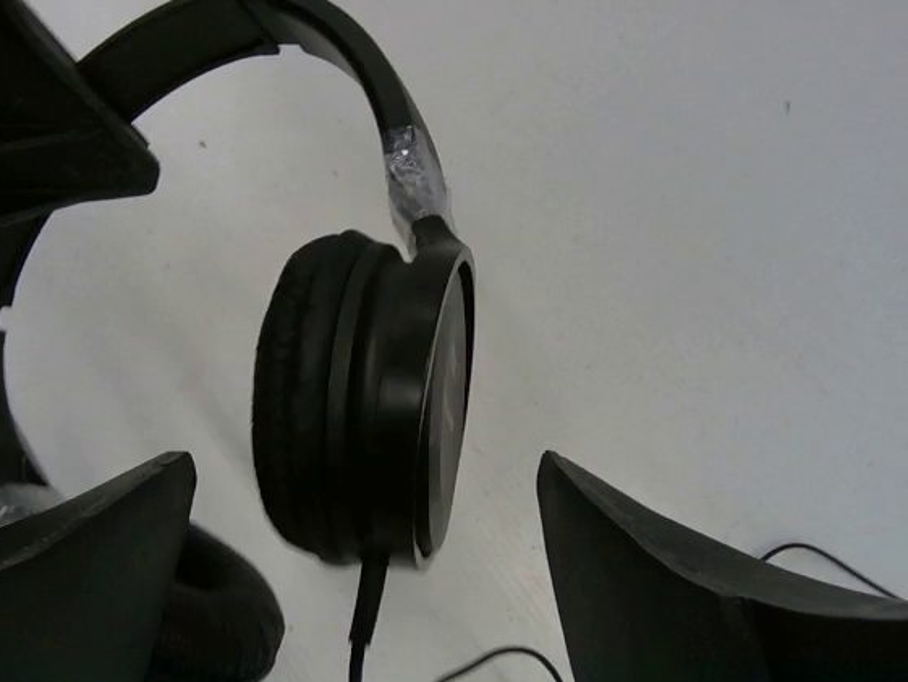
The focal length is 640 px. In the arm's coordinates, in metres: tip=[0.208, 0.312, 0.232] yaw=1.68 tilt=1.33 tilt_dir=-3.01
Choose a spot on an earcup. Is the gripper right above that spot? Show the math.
Earcup: at (295, 347)
Spot straight below the gripper: (363, 469)
Error right in the image ≈ -0.009 m
Error up in the image ≈ 0.012 m
Image right, in the arm's axes = (cos(yaw), sin(yaw)) = (cos(1.68), sin(1.68)) = (-0.109, 0.994)
Image up, in the arm's axes = (-sin(yaw), cos(yaw)) = (-0.994, -0.109)
Move = error right × image right + error up × image up = -0.009 × (-0.109, 0.994) + 0.012 × (-0.994, -0.109) = (-0.011, -0.010) m
New position = tip + move = (0.208, 0.312) + (-0.011, -0.010) = (0.197, 0.302) m
Length of the move = √((-0.011)² + (-0.010)²) = 0.015 m
Lined up (within 0.02 m)? 0.015 < 0.02, so yes
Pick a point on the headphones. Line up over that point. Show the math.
Headphones: at (363, 371)
Spot straight below the gripper: (363, 469)
Error right in the image ≈ 0.005 m
Error up in the image ≈ 0.007 m
Image right, in the arm's axes = (cos(yaw), sin(yaw)) = (cos(1.68), sin(1.68)) = (-0.109, 0.994)
Image up, in the arm's axes = (-sin(yaw), cos(yaw)) = (-0.994, -0.109)
Move = error right × image right + error up × image up = 0.005 × (-0.109, 0.994) + 0.007 × (-0.994, -0.109) = (-0.008, 0.004) m
New position = tip + move = (0.208, 0.312) + (-0.008, 0.004) = (0.200, 0.316) m
Length of the move = √((-0.008)² + 0.004²) = 0.009 m
Lined up already (within 0.02 m)? 0.009 < 0.02, so yes
